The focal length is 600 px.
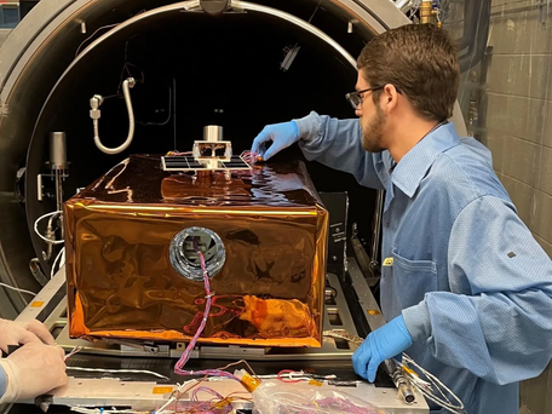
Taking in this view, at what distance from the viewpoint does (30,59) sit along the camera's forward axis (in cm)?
140

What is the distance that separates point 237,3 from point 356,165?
0.56 meters

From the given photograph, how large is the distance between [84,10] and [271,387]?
0.98 metres

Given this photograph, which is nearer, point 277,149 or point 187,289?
point 187,289

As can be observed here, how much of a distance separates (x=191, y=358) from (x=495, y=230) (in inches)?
22.8

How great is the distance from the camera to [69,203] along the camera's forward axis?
3.02ft

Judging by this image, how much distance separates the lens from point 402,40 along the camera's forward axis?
131 centimetres

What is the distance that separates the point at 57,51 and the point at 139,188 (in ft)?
2.36

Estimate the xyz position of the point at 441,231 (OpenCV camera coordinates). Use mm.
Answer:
(319, 48, 1222)

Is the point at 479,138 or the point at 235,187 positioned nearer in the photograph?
the point at 235,187

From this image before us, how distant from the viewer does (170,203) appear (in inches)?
37.2

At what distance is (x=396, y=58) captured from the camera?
1.30m

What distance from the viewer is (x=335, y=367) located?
1.10 m

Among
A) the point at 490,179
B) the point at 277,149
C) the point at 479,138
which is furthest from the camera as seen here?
the point at 479,138

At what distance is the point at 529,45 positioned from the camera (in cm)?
176

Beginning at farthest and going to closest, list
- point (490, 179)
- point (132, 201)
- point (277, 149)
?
point (277, 149), point (490, 179), point (132, 201)

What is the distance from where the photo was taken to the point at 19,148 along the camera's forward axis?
1632mm

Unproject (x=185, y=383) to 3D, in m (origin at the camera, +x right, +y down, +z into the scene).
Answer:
(-0.15, 0.29, 0.99)

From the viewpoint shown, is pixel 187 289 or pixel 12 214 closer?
pixel 187 289

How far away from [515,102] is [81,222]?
1384 millimetres

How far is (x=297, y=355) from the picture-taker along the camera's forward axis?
1117 mm

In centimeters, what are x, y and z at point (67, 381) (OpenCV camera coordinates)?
(-34, 28, 95)

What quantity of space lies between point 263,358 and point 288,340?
3.9 inches
